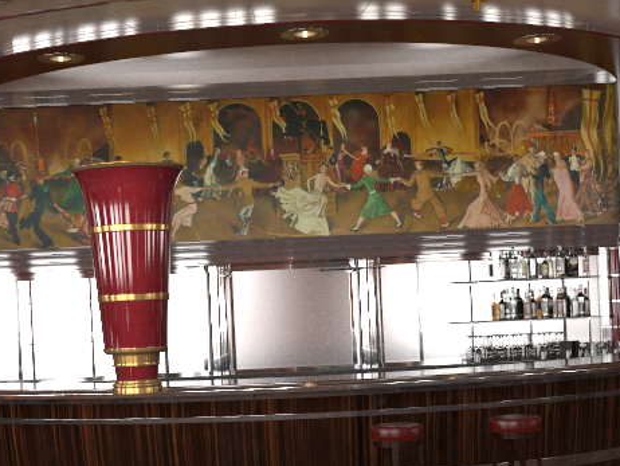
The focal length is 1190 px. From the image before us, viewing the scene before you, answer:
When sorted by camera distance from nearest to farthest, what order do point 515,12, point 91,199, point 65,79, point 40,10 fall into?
point 91,199 → point 40,10 → point 515,12 → point 65,79

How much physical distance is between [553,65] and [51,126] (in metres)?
4.74

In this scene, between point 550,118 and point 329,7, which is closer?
point 329,7

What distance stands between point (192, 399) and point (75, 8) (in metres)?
2.76

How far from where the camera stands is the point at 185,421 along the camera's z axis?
8218 mm

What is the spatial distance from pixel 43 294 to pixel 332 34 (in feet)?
13.4

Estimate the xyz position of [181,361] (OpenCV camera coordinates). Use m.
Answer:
(-1.22, 1.23, 11.24)

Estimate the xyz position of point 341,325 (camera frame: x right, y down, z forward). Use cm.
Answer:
(30, 89, 1139)

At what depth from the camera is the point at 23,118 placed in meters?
11.1

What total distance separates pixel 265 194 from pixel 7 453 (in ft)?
12.0

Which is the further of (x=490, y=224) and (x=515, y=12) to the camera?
(x=490, y=224)

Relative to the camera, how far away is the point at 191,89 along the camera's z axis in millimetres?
11147

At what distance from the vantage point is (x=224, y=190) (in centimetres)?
1118

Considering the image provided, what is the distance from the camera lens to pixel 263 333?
11.3m

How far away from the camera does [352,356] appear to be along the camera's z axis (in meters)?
11.4

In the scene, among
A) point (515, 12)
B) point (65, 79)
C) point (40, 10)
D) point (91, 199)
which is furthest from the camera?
point (65, 79)

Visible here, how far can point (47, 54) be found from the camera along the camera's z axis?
896cm

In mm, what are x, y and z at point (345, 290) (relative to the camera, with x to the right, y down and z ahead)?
(338, 556, 11420)

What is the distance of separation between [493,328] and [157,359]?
7926 mm

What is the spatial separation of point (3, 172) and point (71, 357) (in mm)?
1851

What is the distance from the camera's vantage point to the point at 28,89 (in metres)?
11.0

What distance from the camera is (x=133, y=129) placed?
1115cm

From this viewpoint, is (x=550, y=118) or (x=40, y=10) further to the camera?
(x=550, y=118)
